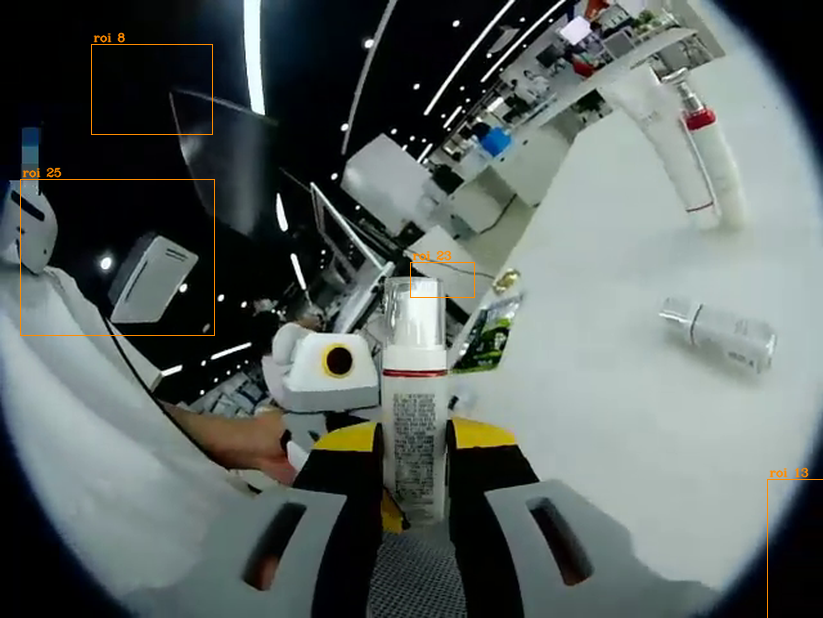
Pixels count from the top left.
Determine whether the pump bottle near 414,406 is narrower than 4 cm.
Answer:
yes
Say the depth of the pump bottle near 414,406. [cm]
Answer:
10.0
